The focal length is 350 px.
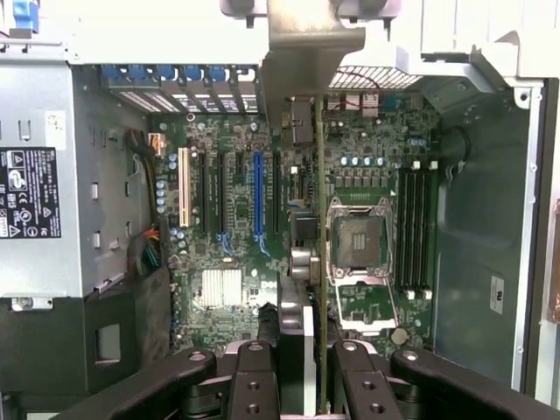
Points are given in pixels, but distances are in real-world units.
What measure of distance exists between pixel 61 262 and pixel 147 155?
0.13 meters

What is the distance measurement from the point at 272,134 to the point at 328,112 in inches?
2.60

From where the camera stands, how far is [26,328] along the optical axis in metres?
0.24

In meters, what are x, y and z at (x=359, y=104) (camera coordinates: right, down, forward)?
(0.083, -0.114, 0.357)

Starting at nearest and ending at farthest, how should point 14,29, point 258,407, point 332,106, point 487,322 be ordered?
point 258,407 < point 14,29 < point 487,322 < point 332,106

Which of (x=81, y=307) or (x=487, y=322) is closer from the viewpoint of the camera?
(x=81, y=307)

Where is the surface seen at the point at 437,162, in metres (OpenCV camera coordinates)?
(0.181, -0.059, 0.391)

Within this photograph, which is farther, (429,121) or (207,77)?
(429,121)

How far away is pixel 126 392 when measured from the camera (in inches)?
3.20

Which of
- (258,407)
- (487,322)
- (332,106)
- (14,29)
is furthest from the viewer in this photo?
(332,106)

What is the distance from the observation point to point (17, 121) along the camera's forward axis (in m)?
0.23

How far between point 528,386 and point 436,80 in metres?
0.26

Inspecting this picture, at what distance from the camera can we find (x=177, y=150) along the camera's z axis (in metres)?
0.38

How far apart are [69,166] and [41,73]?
2.56 inches

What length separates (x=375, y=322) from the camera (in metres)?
0.36

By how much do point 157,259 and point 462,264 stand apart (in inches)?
12.46

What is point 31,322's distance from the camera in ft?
0.81

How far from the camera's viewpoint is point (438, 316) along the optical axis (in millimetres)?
396

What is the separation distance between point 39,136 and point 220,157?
0.18m

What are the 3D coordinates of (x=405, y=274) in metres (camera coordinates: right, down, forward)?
(0.147, 0.070, 0.400)

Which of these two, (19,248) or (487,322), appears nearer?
(19,248)

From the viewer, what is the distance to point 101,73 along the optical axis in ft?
0.87

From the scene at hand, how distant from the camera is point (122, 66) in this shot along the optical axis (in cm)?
26.3
